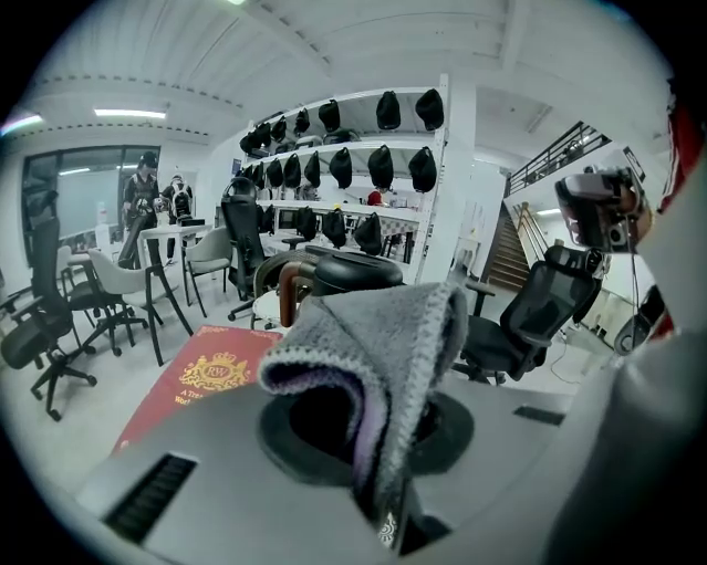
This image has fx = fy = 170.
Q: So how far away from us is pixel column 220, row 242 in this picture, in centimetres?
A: 115.4
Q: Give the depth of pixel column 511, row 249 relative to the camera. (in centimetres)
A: 307.2
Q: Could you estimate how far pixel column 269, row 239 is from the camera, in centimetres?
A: 140.9
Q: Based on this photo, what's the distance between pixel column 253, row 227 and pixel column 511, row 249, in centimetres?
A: 497.1
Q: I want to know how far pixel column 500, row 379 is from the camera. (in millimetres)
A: 847
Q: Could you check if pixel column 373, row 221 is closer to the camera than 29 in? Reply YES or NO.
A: NO
